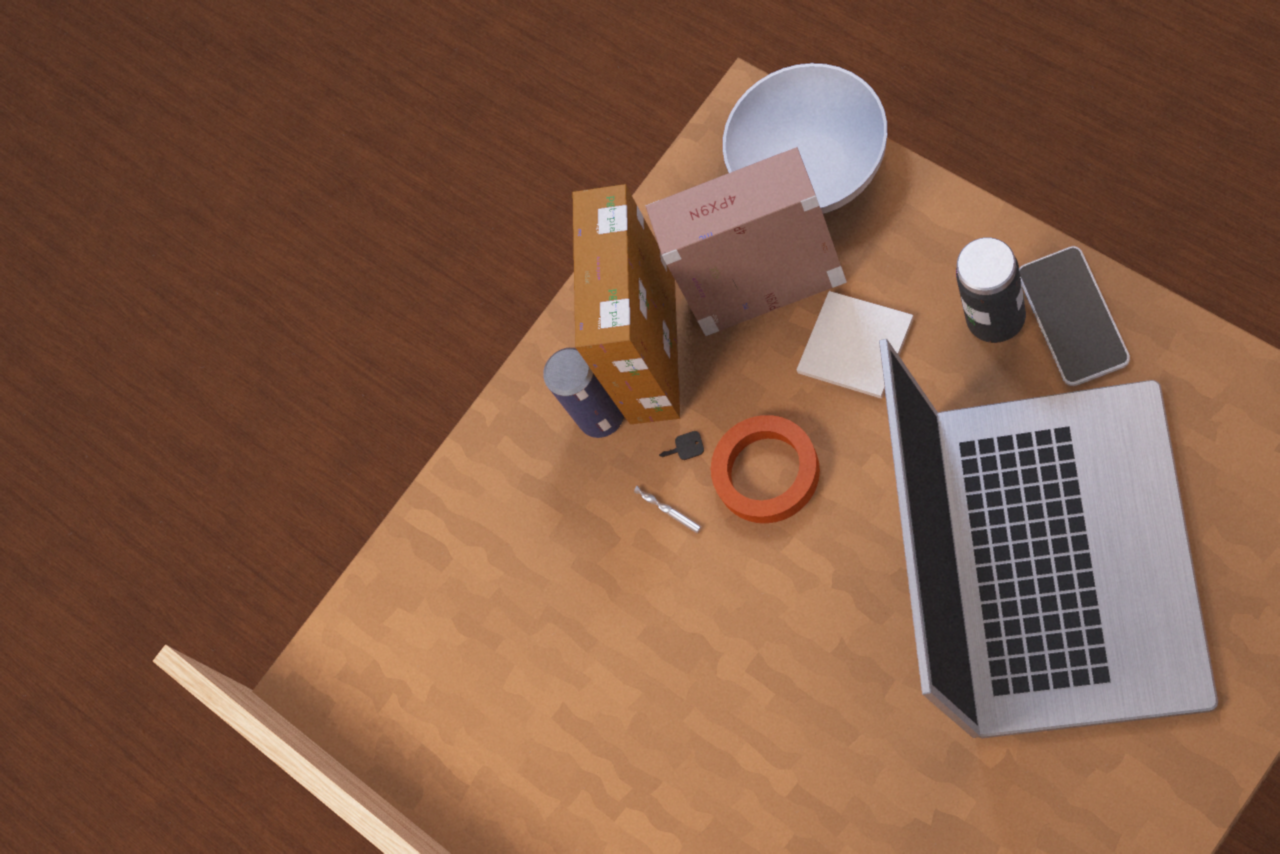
Which one is less deep in the scene, the spot at pixel (765, 516) or the spot at pixel (523, 13)?
The spot at pixel (765, 516)

How far off is the bowl near (812, 123) from whoever took this picture (m)?
2.11 metres

Which is at less depth: the spot at pixel (804, 158) or the spot at pixel (1127, 709)?
The spot at pixel (1127, 709)

Report the depth value at the key near (686, 446). [m]
2.02 metres

Next: the spot at pixel (939, 606) or the spot at pixel (789, 293), which is closer to the camera?
The spot at pixel (939, 606)

What's the spatial distance between the key near (686, 446) and the spot at pixel (804, 158) (m)?
0.35 metres

Give the depth of the spot at pixel (142, 186) relative to the camera. [m]
3.29 metres

